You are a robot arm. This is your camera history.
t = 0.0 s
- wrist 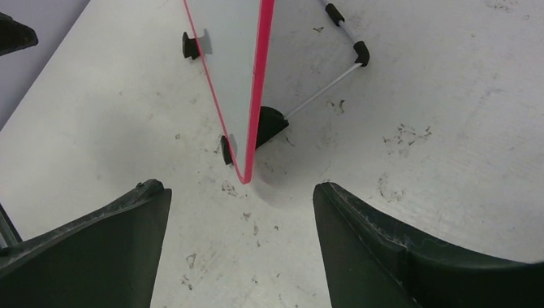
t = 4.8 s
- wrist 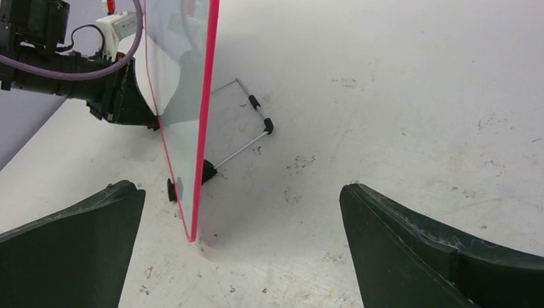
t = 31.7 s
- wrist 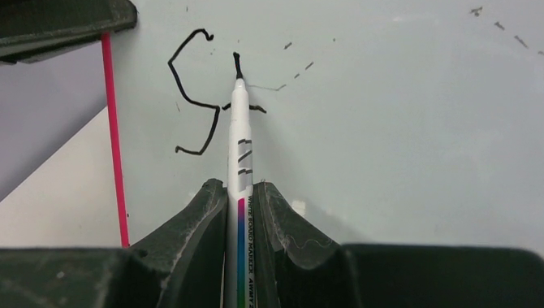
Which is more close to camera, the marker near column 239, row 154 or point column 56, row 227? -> marker near column 239, row 154
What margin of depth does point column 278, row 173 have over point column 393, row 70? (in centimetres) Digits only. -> 3.5
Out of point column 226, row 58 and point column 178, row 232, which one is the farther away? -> point column 226, row 58
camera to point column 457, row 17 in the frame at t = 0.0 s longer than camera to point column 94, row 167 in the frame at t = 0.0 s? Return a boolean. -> false
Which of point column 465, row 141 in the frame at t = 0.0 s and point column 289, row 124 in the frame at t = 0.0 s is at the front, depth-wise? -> point column 465, row 141 in the frame at t = 0.0 s
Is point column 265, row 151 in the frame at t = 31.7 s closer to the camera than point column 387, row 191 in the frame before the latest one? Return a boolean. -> true
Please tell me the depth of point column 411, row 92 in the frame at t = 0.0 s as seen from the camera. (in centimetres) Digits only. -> 31.5
